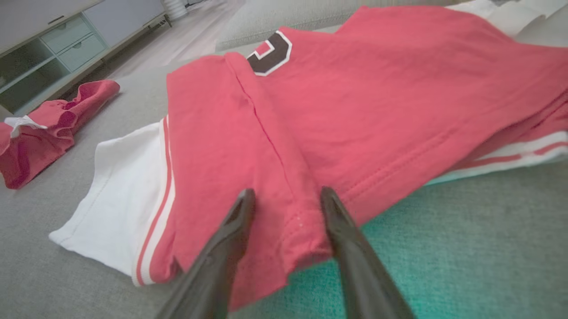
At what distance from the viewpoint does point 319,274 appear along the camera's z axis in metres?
0.105

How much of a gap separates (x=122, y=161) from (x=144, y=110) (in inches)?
3.63

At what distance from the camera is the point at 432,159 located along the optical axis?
4.04 inches

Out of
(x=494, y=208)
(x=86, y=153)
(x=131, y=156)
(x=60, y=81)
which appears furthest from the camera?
(x=60, y=81)

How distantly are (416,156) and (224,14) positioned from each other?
2842 mm

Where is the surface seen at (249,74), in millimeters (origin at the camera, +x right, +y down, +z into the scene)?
(-26, -75, 159)

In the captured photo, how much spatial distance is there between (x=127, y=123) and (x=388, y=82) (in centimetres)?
28.0

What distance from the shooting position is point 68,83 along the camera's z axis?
1645 mm

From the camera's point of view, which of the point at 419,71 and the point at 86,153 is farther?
the point at 86,153

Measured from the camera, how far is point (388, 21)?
0.194 metres

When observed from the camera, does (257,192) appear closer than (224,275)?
No

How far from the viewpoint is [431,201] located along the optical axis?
0.355 feet

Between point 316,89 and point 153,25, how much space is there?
3.288 meters

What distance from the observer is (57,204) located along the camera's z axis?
0.667 ft

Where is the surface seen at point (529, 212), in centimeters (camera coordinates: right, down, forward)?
(11.2, 1.6, 9.4)

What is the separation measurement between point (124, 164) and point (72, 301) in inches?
4.50

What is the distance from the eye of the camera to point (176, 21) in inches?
109.12

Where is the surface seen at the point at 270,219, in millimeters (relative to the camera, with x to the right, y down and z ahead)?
(-6, 19, 99)

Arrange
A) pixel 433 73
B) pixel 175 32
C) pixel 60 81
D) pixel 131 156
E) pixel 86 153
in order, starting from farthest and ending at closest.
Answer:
pixel 175 32
pixel 60 81
pixel 86 153
pixel 131 156
pixel 433 73

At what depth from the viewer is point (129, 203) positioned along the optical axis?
0.536ft

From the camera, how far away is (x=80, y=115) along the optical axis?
29.5 cm

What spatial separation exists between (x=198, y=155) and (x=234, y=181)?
0.109 feet

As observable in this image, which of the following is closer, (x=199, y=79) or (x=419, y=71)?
(x=419, y=71)
